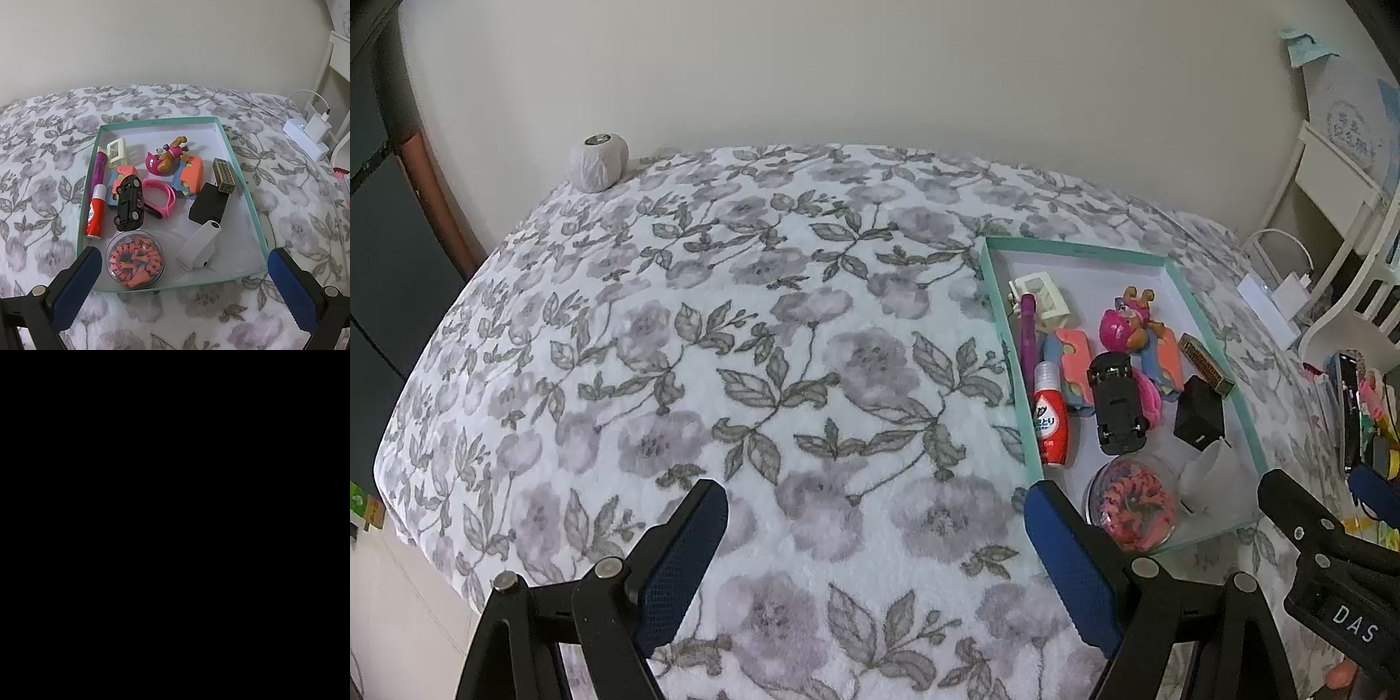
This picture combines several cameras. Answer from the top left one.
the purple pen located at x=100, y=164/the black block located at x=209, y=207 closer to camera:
black block
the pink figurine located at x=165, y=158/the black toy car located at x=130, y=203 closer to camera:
black toy car
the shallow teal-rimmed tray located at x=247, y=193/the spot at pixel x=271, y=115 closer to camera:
shallow teal-rimmed tray located at x=247, y=193
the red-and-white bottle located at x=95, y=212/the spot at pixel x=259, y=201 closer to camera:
red-and-white bottle located at x=95, y=212
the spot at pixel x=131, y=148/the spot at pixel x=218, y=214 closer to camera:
spot at pixel x=218, y=214
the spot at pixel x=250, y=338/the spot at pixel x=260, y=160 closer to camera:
spot at pixel x=250, y=338
